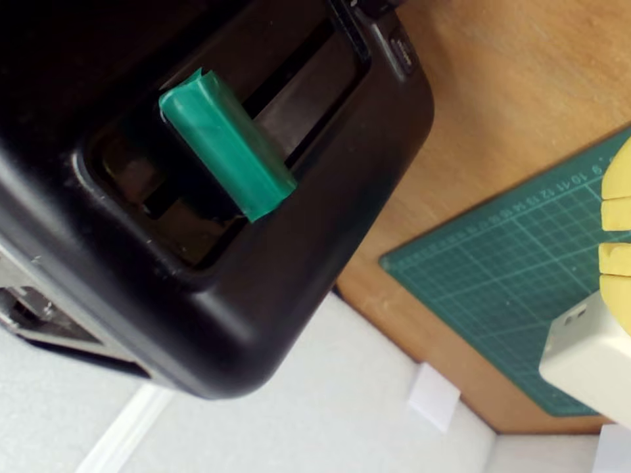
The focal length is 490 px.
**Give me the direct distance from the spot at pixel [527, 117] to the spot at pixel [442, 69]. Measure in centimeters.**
7.6 cm

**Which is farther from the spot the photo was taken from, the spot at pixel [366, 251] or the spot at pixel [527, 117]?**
The spot at pixel [366, 251]

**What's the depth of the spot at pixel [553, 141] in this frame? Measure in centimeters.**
37.9 cm

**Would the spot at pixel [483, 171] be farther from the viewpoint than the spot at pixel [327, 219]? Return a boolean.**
True

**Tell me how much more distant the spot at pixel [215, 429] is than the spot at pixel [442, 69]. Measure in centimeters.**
19.3 cm

